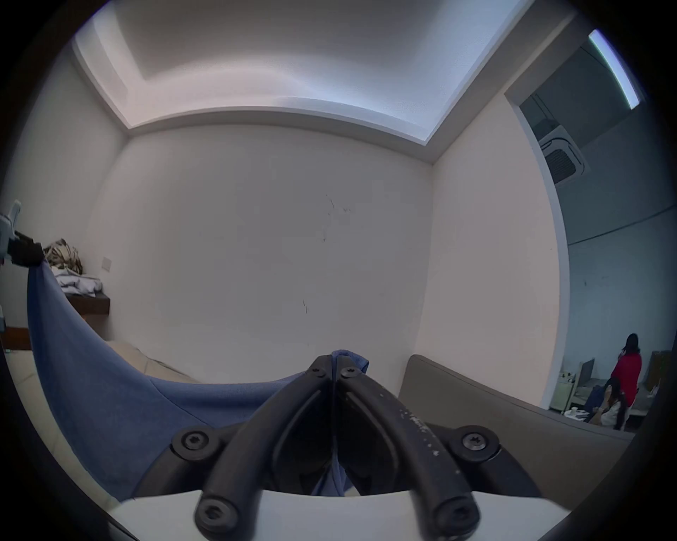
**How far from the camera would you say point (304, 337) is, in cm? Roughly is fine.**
104 centimetres.

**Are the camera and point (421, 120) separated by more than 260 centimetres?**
No.

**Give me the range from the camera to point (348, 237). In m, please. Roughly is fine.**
1.15 metres.

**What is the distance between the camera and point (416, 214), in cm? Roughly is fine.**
122 centimetres.

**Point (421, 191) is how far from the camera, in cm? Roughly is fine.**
126 centimetres.

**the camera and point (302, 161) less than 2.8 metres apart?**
Yes.

